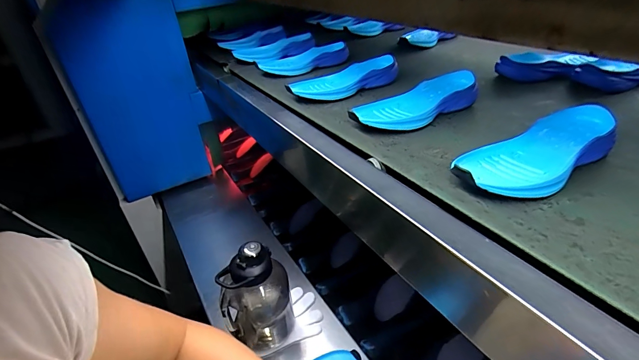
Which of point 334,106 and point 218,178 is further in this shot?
point 218,178

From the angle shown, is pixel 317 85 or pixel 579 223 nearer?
pixel 579 223

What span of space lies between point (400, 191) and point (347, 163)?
0.085 metres

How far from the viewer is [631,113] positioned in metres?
0.536

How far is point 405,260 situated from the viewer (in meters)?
0.739

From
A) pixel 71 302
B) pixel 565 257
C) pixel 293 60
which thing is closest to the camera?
pixel 71 302

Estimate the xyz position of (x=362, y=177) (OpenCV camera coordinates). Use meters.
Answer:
(0.054, -0.003, 0.437)

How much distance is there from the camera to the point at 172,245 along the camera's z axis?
1121mm

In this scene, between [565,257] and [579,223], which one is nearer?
[565,257]

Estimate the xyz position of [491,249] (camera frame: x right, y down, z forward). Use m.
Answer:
(0.161, 0.065, 0.327)

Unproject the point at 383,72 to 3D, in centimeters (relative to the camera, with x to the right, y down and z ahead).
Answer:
(12.7, -21.1, 68.6)

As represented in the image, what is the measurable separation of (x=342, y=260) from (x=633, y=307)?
64.6 centimetres

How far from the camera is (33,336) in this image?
0.608 ft

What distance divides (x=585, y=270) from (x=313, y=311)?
52.8 centimetres

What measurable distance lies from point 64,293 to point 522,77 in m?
0.765

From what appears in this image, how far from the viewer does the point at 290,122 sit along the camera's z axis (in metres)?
0.579

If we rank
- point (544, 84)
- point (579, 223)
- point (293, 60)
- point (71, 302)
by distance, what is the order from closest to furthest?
point (71, 302), point (579, 223), point (544, 84), point (293, 60)

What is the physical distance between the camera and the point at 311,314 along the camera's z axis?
2.382 ft

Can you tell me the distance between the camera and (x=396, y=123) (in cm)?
53.1

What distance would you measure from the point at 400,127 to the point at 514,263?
10.91 inches

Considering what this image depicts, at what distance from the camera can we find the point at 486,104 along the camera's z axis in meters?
0.607

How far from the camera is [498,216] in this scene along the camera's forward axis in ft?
1.218

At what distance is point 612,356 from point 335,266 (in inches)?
26.56
